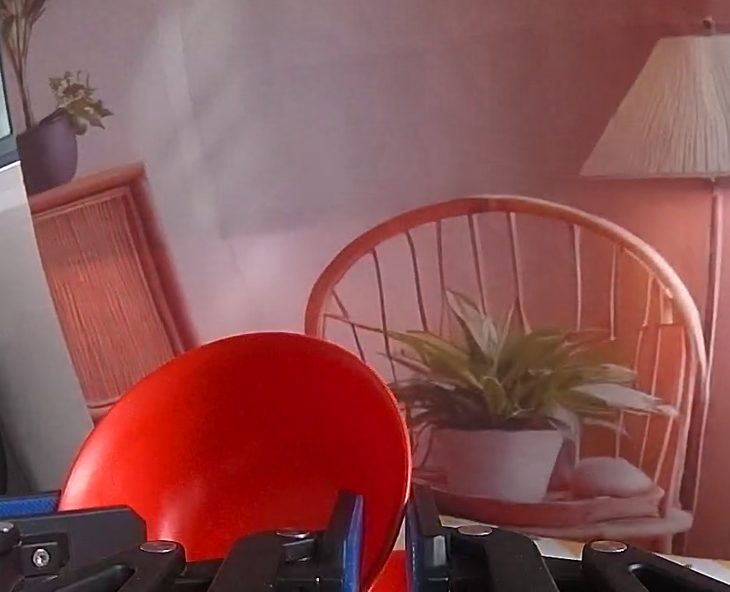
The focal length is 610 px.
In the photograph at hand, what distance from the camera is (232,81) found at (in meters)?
0.57

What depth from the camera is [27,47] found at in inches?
25.00

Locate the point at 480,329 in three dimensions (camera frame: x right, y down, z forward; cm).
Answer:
(11.2, 3.2, 59.3)

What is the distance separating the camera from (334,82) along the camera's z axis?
54.4 cm

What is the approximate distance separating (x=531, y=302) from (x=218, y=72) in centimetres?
37.7

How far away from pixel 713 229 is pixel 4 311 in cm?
139.9

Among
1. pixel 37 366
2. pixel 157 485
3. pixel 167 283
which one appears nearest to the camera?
pixel 157 485

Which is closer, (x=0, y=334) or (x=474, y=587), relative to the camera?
(x=474, y=587)

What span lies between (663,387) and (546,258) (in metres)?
0.17

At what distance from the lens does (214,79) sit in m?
0.58

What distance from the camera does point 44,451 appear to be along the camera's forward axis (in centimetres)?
136.9

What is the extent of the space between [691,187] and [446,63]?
9.26 inches

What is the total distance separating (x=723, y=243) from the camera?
476mm

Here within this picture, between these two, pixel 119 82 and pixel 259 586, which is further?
pixel 119 82

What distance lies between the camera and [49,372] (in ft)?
4.21

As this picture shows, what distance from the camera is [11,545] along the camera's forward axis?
0.437ft

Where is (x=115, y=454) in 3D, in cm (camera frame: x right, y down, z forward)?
(-7.9, 4.8, 17.8)

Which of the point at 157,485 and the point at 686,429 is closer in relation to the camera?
the point at 157,485

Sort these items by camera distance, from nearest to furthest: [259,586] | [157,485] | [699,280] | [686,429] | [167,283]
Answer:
[259,586] → [157,485] → [699,280] → [686,429] → [167,283]

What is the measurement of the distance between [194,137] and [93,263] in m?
0.22

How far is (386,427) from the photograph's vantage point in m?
0.16

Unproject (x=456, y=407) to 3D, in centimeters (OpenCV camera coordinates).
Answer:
(9.7, 11.6, 64.0)

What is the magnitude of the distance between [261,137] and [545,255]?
29.1 cm
